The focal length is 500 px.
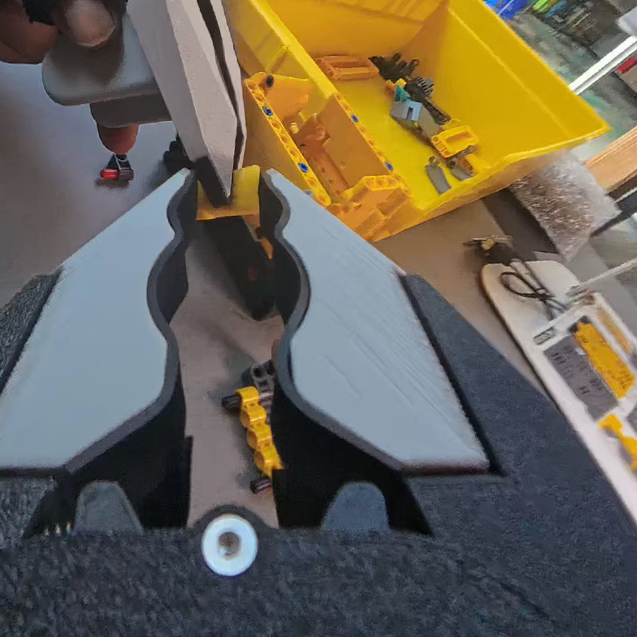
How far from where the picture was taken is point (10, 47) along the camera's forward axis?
0.540ft

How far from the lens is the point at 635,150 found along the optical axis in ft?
7.624

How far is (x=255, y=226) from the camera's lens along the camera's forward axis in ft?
0.730

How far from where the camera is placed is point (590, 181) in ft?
1.807

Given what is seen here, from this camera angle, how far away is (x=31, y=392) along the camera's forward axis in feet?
0.226

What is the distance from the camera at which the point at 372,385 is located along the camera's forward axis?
7.9 cm

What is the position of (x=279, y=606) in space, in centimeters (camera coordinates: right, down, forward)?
(-0.5, 2.6, 5.3)

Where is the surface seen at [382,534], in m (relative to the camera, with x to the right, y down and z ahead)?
(0.006, 0.021, 0.060)

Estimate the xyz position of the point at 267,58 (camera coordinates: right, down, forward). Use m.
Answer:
(-0.035, -0.178, 0.308)

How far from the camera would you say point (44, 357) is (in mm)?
74

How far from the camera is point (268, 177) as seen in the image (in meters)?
0.125

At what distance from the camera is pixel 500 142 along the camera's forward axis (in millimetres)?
515
